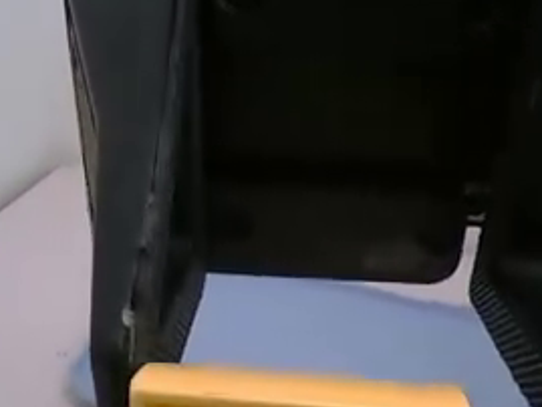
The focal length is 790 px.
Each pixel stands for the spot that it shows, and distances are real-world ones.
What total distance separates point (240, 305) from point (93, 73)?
63.9 centimetres

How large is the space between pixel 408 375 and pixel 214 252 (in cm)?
54.1

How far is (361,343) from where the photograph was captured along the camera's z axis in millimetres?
705

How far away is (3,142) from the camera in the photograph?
2.790 feet

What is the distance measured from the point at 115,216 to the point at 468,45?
7.6 cm

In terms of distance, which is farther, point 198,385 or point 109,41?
point 109,41

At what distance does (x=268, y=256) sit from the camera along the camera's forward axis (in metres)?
0.160

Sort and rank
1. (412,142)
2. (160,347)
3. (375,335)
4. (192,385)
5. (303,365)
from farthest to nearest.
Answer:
(375,335)
(303,365)
(412,142)
(160,347)
(192,385)

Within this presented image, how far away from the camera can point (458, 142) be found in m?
0.148

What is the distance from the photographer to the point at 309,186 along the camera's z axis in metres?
0.155

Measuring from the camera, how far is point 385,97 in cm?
14.5

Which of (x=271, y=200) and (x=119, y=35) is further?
(x=271, y=200)

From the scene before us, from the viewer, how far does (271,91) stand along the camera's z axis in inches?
5.68

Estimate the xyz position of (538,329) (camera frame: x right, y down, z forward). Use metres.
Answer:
(0.039, 0.018, 0.112)

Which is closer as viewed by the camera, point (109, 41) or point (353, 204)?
point (109, 41)

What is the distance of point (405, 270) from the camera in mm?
159

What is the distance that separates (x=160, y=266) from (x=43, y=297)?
2.085ft

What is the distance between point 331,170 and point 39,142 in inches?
32.95

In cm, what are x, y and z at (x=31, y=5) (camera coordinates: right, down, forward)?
(-25.3, -20.8, 86.1)

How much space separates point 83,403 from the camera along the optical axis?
1.849 feet

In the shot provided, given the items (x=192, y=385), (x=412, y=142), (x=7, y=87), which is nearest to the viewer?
(x=192, y=385)

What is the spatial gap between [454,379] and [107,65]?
0.615m

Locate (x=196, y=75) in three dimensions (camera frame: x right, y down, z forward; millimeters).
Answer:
(-12, -20, 130)
